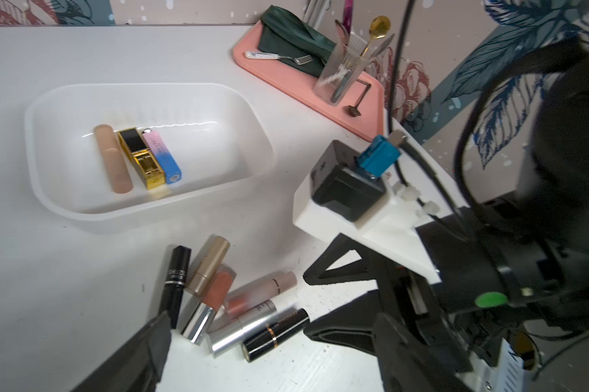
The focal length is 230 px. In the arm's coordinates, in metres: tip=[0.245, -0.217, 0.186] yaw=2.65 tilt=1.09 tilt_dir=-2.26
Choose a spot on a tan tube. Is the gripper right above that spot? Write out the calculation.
Tan tube: at (106, 138)
Where the gripper would land: (216, 343)
Gap right in the image ~ -0.160 m
Gap up in the image ~ 0.201 m
Image right, in the arm's axes = (cos(yaw), sin(yaw)) = (cos(2.65), sin(2.65)) = (-0.882, 0.472)
Image up, in the arm's axes = (-sin(yaw), cos(yaw)) = (-0.472, -0.882)
Move = gap right * image right + gap up * image up = -0.160 * (-0.882, 0.472) + 0.201 * (-0.472, -0.882) = (0.046, -0.253) m
Goal = tip + move = (0.245, -0.217) + (0.046, -0.253) = (0.291, -0.470) m
Distance to move = sqrt(0.046**2 + (-0.253)**2) = 0.257 m
Lined up (within 0.02 m)? 0.257 >= 0.02, so no
